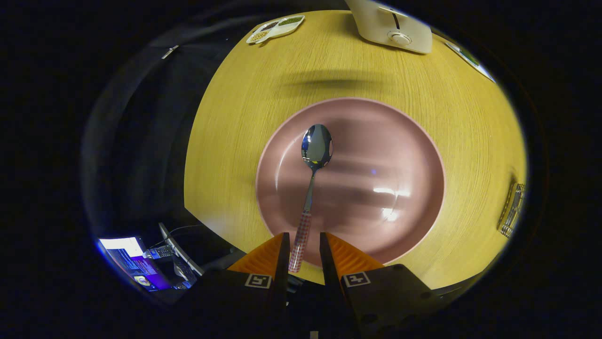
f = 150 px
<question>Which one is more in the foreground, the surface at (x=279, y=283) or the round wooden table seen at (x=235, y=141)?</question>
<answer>The surface at (x=279, y=283).</answer>
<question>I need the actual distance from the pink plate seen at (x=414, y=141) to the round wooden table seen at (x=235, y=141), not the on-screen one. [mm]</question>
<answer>260 millimetres.</answer>
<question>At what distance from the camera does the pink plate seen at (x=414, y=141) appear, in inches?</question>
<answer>5.0 inches.</answer>
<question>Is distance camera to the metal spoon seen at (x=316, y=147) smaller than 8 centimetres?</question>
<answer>Nope.</answer>
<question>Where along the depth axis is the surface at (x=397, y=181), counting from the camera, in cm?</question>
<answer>14.4 centimetres.</answer>
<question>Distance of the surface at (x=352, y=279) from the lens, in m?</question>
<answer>0.062 metres.</answer>
